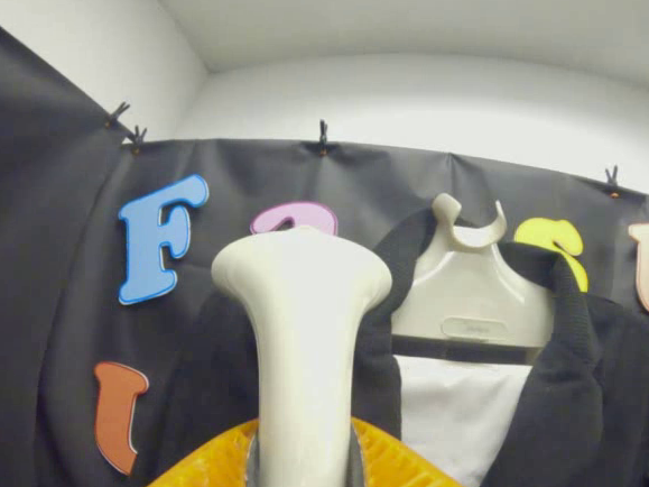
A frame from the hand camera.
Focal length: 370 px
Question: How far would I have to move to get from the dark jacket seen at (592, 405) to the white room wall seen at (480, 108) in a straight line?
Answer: Straight line: 122.5 cm.

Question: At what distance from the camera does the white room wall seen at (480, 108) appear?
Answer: 111.6 cm or so.

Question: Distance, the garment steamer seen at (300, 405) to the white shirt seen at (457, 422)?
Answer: It comes to 12.3 cm.

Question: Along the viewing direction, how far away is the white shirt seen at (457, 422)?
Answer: Looks like 17.4 cm.

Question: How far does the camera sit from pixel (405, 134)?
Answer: Looks like 114.2 cm.

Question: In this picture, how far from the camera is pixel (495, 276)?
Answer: 23.0 cm or so.

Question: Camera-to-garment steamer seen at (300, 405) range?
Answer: The garment steamer seen at (300, 405) sits about 10.4 cm away.

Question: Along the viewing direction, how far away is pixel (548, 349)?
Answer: Roughly 19.1 cm from the viewpoint.

